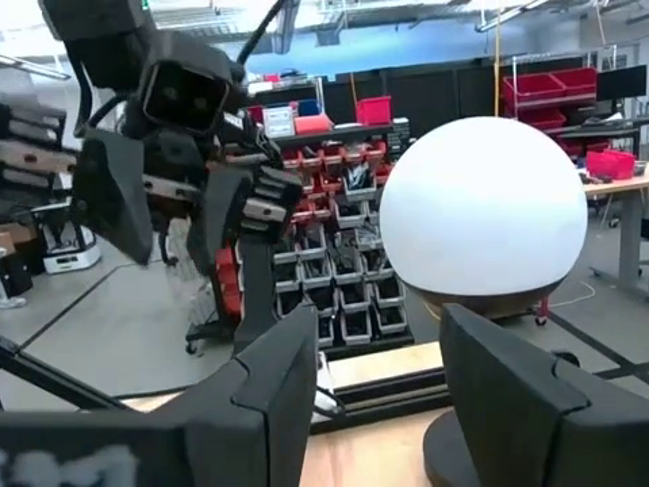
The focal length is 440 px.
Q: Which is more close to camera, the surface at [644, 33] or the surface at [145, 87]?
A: the surface at [145, 87]
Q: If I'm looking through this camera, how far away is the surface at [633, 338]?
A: about 2.16m
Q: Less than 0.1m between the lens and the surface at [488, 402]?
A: yes
